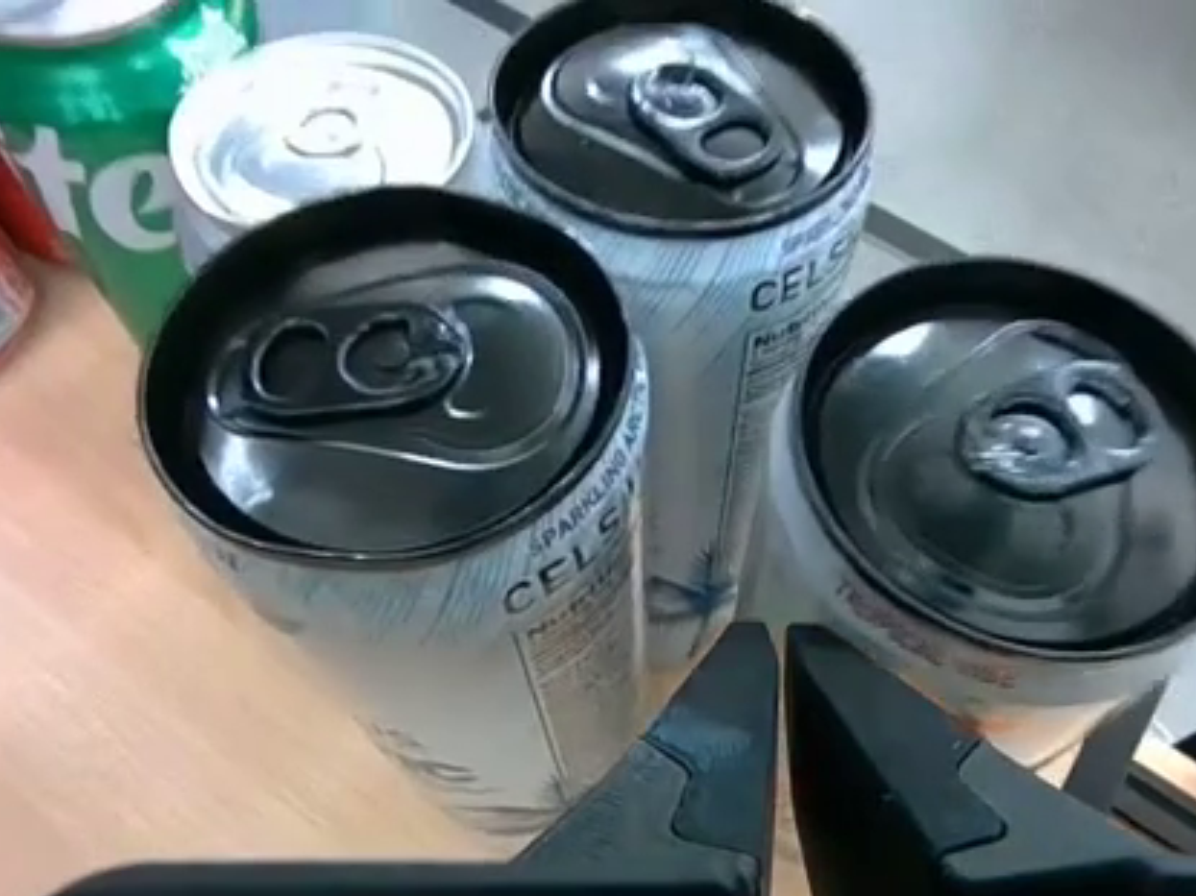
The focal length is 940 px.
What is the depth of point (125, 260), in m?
0.22
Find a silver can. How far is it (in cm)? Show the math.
Position in the image: (327, 116)
Opposite edges: (177, 173), (462, 81)
Size in pixels = sqrt((462 - 177)**2 + (173 - 81)**2) = 299 px
True size ~ 5.4 cm
Distance from the camera = focal length * true size / size in pixels = 940 * 5.4 / 299 = 17.0 cm
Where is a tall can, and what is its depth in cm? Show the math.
Position in the image: (399, 399)
Opposite edges: (288, 629), (622, 315)
Size in pixels = sqrt((622 - 288)**2 + (629 - 315)**2) = 458 px
True size ~ 5.1 cm
Distance from the camera = focal length * true size / size in pixels = 940 * 5.1 / 458 = 10.5 cm
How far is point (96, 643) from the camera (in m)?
0.24
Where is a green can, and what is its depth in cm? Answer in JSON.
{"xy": [76, 67], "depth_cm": 18.5}
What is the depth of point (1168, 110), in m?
1.90
